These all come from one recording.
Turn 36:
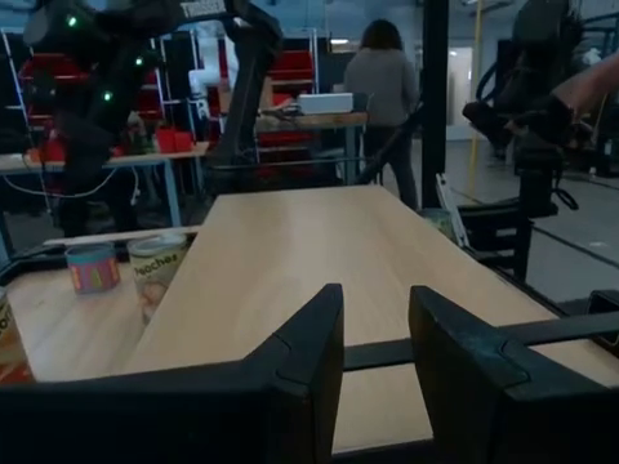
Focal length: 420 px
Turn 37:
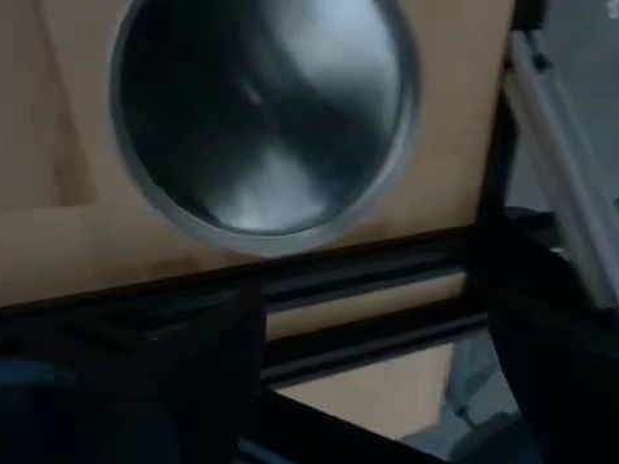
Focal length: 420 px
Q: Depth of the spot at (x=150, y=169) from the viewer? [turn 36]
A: It's roughly 3.3 m from the lens.
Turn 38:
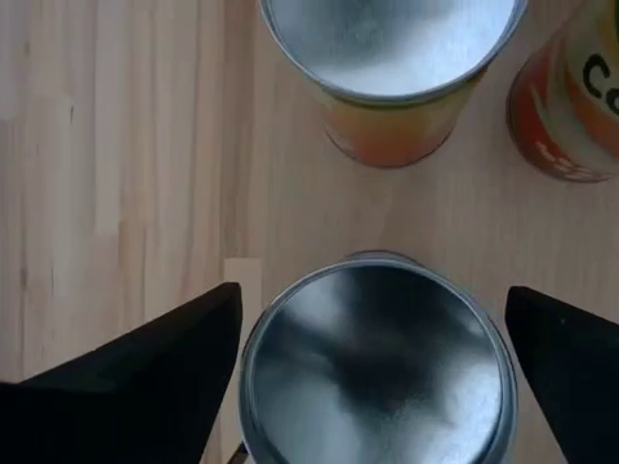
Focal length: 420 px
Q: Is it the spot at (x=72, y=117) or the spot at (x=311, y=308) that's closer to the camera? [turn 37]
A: Looks like the spot at (x=72, y=117).
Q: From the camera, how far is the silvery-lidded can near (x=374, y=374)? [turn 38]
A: 0.1 m or so.
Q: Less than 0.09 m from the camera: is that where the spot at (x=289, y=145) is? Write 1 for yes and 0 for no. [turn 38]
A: 0
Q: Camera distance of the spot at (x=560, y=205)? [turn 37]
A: Depth: 0.2 m.
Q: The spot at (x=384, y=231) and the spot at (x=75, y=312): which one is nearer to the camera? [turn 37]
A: The spot at (x=75, y=312) is closest.
